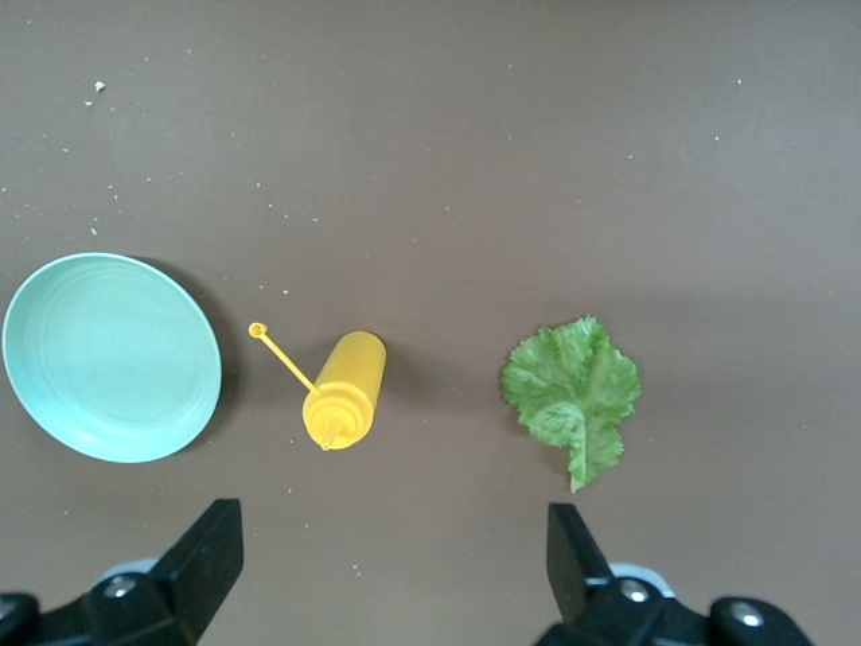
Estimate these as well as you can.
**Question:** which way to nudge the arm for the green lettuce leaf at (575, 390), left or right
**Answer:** right

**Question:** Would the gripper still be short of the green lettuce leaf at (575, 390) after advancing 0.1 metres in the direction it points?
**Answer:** yes

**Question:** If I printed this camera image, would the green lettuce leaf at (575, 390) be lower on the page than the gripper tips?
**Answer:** no

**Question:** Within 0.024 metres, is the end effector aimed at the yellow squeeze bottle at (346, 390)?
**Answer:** no

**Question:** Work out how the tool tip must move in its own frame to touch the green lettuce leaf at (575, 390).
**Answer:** right: 0.145 metres / down: 0.038 metres / forward: 0.315 metres

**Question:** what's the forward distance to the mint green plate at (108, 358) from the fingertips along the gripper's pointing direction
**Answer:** approximately 0.330 metres

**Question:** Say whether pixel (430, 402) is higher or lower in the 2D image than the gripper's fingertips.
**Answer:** higher

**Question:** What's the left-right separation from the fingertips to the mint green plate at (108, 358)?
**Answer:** left: 0.295 metres

